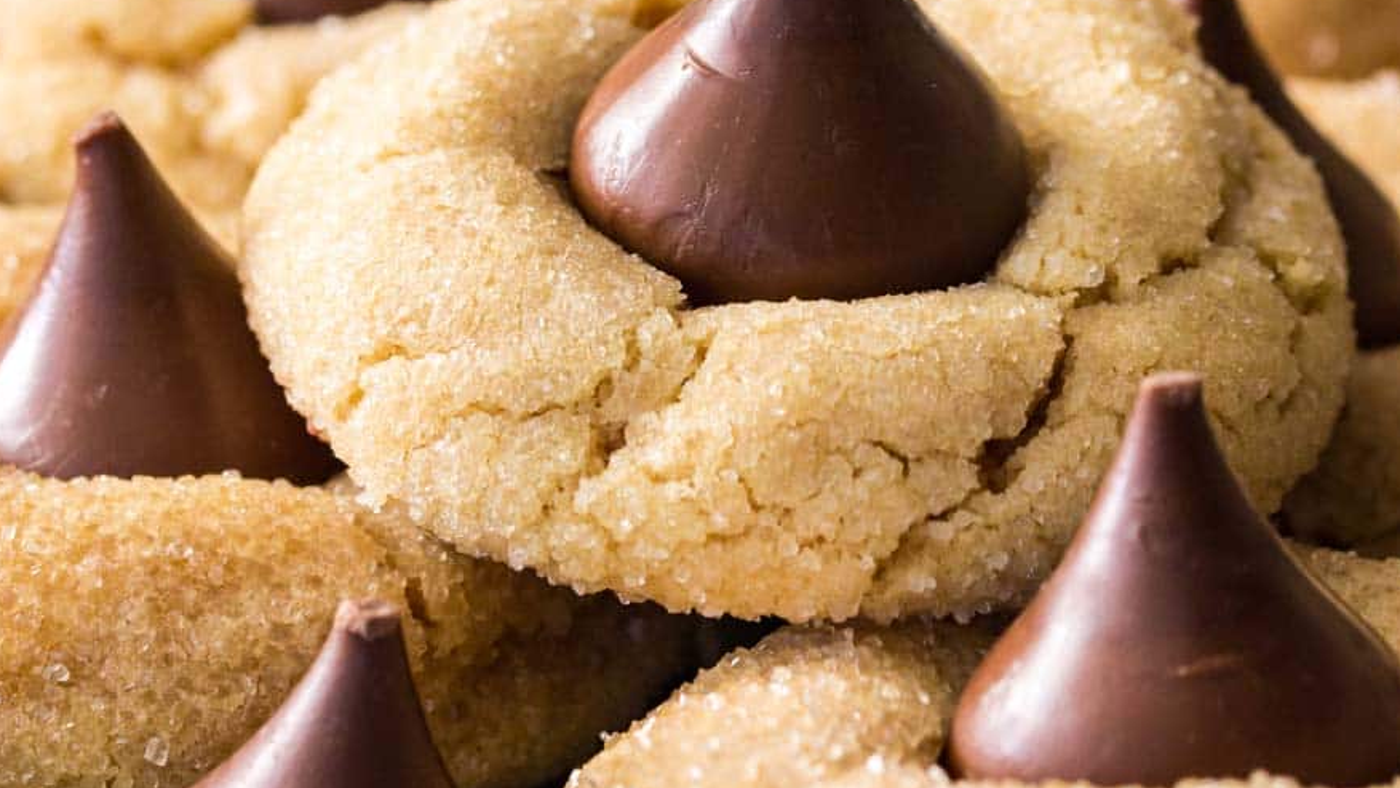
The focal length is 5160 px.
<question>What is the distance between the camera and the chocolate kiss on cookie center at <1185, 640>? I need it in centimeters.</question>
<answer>Approximately 24.6 centimeters.</answer>
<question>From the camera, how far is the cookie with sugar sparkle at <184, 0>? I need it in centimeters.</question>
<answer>Around 31.1 centimeters.</answer>
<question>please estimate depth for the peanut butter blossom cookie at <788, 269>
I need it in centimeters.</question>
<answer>Depth: 26.7 centimeters.</answer>
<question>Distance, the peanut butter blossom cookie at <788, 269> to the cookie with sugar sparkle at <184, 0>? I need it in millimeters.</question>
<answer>58 millimeters</answer>
